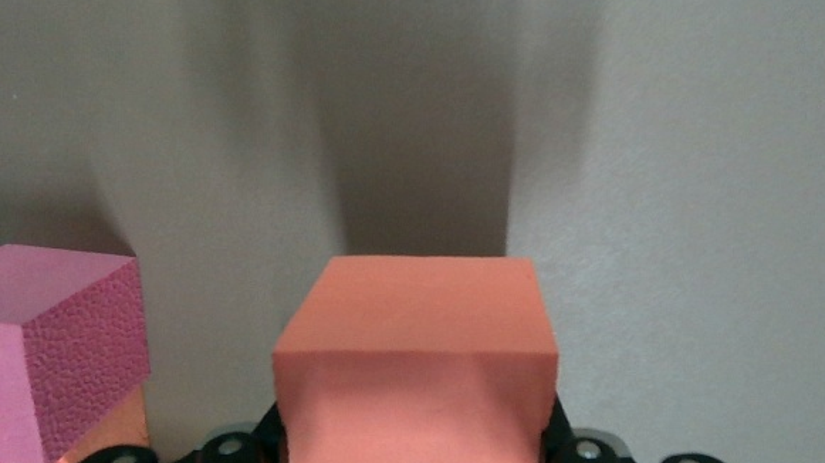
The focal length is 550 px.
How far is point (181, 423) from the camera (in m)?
0.257
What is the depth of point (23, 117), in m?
0.217
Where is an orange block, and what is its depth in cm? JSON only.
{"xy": [415, 362], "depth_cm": 11.6}
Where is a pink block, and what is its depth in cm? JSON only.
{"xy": [74, 350], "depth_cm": 20.2}
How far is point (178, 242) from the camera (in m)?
0.228
